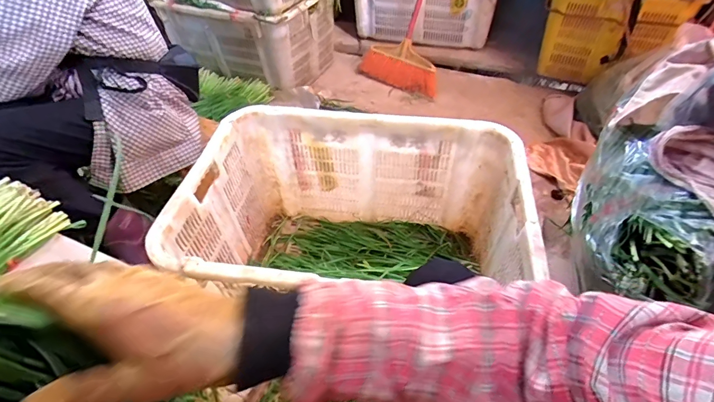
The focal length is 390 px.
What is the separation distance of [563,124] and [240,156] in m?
1.042

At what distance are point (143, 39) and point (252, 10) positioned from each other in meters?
0.504

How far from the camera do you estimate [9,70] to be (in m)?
0.765

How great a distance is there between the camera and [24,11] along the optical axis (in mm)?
741

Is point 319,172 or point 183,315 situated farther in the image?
point 319,172

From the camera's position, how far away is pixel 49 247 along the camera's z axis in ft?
2.001

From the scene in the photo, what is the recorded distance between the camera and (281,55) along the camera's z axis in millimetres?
1429

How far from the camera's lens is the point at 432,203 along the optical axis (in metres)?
1.045

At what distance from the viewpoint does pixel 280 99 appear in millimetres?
1574

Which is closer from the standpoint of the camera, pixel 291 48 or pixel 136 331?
pixel 136 331

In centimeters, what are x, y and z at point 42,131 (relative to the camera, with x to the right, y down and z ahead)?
(-60.6, -13.3, 74.7)

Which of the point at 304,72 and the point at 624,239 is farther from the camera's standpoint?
the point at 304,72

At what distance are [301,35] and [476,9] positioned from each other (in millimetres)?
701

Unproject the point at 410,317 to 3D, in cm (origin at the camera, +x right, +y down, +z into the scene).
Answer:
(3.6, 7.9, 26.5)

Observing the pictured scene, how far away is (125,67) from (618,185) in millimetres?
1008

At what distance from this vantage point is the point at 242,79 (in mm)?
1515

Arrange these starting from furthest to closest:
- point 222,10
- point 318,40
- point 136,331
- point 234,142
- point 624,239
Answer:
point 318,40
point 222,10
point 234,142
point 624,239
point 136,331

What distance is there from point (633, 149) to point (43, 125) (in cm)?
106.4

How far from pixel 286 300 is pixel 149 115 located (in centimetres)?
79.7

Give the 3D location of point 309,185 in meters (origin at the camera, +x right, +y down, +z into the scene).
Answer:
(-0.131, -0.043, 1.070)

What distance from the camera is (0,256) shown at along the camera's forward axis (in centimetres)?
57.1

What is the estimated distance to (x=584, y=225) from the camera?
2.206 ft

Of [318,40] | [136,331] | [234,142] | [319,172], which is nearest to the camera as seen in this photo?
[136,331]
